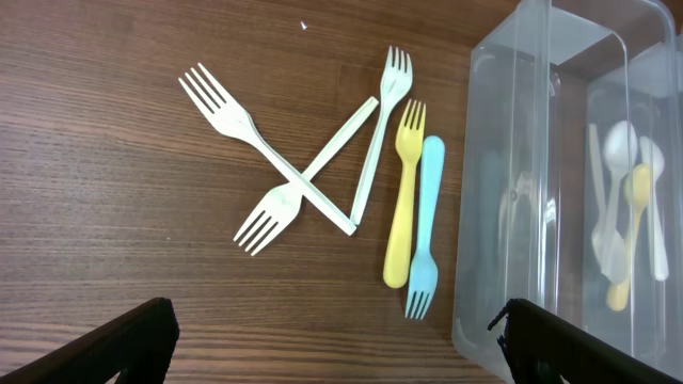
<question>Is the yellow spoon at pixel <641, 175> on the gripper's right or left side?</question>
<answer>Right.</answer>
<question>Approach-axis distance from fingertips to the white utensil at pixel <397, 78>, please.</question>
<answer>Around 241 millimetres.</answer>
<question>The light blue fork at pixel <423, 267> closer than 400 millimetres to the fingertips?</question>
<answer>Yep.</answer>
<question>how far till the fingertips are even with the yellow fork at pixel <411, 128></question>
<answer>Around 229 millimetres.</answer>
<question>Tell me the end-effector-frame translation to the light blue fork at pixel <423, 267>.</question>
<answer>Right by 67 millimetres; down by 108 millimetres; forward by 158 millimetres.</answer>
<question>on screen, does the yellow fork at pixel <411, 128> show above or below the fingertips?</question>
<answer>Above.</answer>
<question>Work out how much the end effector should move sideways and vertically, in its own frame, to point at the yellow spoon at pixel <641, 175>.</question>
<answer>Right by 302 millimetres; down by 64 millimetres.</answer>
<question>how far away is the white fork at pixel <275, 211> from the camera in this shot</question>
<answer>Around 252 millimetres.</answer>
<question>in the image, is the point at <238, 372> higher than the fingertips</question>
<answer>Nope.</answer>
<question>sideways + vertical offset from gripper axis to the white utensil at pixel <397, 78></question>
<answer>Right by 48 millimetres; up by 29 millimetres.</answer>
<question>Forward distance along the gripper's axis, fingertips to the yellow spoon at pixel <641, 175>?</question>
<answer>Around 247 millimetres.</answer>
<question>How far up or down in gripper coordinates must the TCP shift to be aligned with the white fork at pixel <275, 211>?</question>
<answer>Down by 51 millimetres.</answer>
